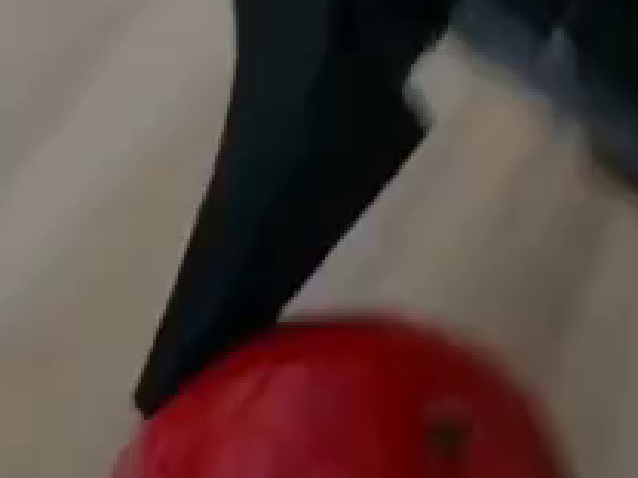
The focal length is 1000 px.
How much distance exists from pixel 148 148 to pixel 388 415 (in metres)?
0.15

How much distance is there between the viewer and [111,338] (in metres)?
0.24

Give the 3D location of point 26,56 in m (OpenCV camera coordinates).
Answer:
(-0.074, -0.046, 0.281)

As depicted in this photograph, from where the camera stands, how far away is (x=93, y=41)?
28.5 cm

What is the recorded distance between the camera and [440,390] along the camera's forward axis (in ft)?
0.47

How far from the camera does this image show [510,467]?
5.50 inches

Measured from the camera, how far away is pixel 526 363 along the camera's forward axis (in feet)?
0.77

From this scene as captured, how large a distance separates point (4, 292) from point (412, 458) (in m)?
0.14

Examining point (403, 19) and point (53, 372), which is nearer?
point (403, 19)

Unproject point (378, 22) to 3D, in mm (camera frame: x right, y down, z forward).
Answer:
(10, -32, 153)

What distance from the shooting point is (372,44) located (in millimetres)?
156

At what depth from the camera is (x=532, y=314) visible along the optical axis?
24.4cm

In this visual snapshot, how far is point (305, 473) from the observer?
0.440ft

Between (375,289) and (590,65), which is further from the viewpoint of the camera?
(375,289)

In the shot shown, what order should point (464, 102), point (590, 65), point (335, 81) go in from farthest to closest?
1. point (464, 102)
2. point (335, 81)
3. point (590, 65)

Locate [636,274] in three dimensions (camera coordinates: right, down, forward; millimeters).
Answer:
(83, 9, 251)

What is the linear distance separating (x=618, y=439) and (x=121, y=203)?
134 mm

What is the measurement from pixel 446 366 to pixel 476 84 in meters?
0.15

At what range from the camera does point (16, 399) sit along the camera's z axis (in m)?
0.23

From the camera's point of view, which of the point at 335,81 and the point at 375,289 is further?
the point at 375,289

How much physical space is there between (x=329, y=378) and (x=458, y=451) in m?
0.02

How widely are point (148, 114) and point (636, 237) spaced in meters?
0.13

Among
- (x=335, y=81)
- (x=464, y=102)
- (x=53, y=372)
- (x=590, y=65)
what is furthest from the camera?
(x=464, y=102)
